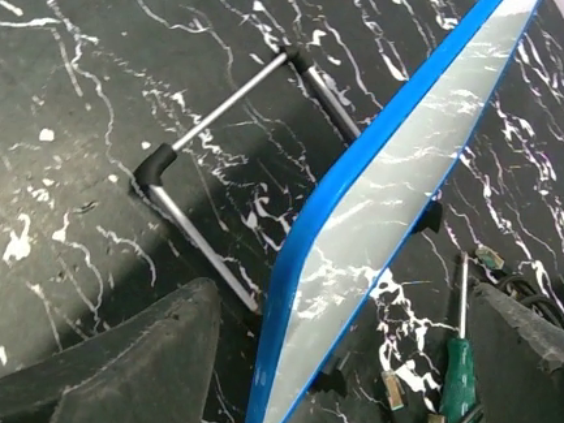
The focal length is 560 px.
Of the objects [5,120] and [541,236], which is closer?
[5,120]

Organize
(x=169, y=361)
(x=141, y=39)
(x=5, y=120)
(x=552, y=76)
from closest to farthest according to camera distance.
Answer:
1. (x=169, y=361)
2. (x=5, y=120)
3. (x=141, y=39)
4. (x=552, y=76)

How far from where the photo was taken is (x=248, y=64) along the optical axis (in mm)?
366

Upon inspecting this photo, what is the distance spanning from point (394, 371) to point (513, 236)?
20.4 centimetres

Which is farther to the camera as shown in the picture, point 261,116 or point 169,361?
point 261,116

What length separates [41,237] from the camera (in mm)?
273

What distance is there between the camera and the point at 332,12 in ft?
1.384

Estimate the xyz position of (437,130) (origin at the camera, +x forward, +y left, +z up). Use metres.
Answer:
(0.221, -0.063, 0.032)

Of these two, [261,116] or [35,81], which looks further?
[261,116]

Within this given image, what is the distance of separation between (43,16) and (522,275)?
1.306 ft

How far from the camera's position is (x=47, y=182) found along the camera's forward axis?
280mm

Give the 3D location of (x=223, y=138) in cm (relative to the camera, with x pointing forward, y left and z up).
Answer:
(34.2, 3.3, 4.3)

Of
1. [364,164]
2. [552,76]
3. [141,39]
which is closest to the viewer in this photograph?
[364,164]

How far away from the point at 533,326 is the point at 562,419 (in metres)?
0.027

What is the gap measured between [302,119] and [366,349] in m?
0.160

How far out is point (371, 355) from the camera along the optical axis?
370 millimetres

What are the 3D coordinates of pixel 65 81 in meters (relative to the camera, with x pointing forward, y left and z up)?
(0.296, 0.107, 0.065)

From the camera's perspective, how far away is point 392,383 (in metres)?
0.360

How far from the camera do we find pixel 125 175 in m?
0.302

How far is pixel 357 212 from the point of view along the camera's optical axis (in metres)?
0.158

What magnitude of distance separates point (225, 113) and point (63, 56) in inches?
3.65

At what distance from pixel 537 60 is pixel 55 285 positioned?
21.64 inches

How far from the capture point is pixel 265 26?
381 millimetres
